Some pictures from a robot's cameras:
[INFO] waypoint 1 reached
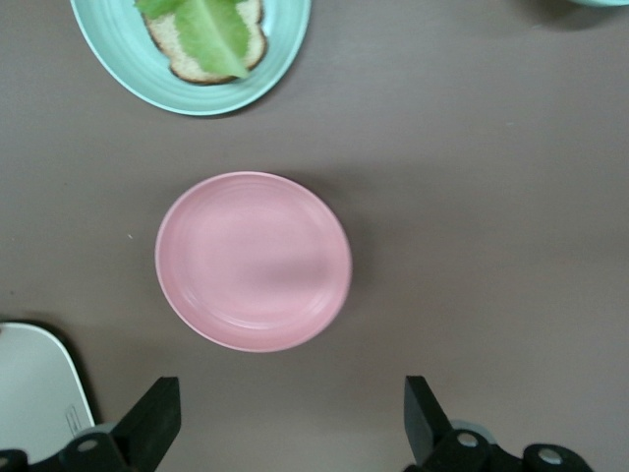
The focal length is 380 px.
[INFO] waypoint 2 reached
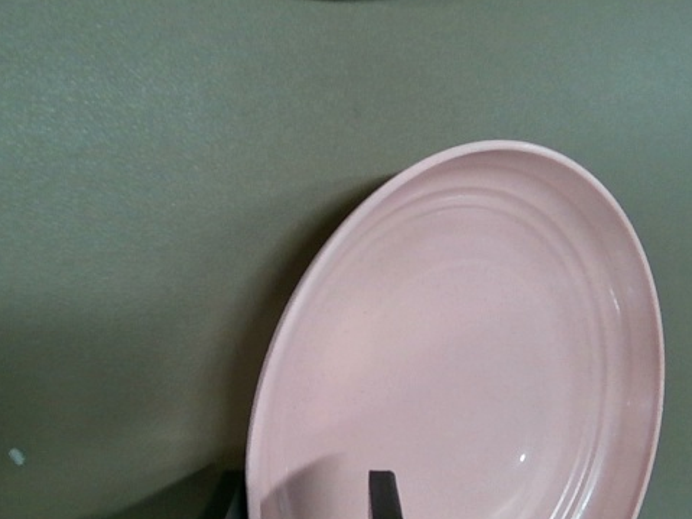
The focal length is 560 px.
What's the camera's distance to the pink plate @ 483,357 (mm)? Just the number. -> 202
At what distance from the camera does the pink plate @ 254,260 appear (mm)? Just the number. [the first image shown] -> 411
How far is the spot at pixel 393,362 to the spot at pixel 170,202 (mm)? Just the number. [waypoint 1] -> 311
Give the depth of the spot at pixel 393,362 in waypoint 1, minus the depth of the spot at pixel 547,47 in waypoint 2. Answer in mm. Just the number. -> 215
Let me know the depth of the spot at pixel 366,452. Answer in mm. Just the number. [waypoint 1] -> 496
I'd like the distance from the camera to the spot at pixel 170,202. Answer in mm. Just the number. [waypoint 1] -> 396
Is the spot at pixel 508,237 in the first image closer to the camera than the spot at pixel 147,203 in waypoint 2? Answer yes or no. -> no
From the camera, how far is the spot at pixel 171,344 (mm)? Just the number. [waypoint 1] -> 449
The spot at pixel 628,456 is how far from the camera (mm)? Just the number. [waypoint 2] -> 230
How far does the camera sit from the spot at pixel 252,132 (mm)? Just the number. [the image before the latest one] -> 372
